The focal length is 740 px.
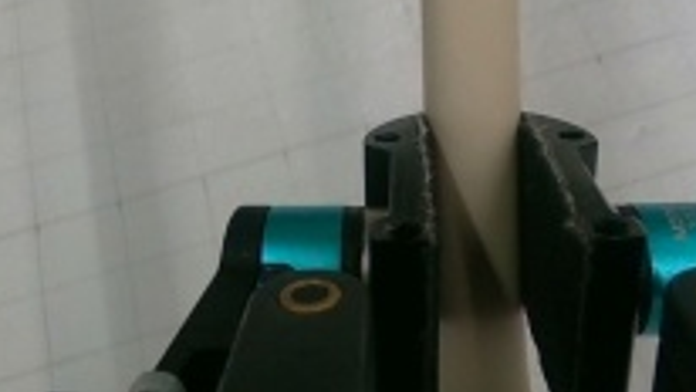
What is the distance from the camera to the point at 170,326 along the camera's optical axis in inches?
7.71

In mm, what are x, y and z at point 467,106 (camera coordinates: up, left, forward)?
(11, -15, 92)

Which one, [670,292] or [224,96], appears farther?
[224,96]

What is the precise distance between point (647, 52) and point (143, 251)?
15.3cm

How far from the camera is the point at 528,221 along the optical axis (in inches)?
3.86

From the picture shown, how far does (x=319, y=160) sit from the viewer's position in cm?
20.7

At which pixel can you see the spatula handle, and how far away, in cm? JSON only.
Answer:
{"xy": [471, 1], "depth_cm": 8.7}

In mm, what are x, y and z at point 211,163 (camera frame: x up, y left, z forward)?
(9, 38, 211)

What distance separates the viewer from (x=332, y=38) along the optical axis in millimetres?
221

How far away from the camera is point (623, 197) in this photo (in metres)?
0.192

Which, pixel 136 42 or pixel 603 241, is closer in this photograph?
pixel 603 241

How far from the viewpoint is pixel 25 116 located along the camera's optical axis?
0.225m

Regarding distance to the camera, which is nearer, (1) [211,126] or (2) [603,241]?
(2) [603,241]

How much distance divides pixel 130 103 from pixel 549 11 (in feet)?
0.421

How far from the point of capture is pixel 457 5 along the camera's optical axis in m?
0.088

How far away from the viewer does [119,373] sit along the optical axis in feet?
0.635

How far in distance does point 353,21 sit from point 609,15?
0.254 feet

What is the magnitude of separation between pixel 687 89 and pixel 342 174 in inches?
3.96
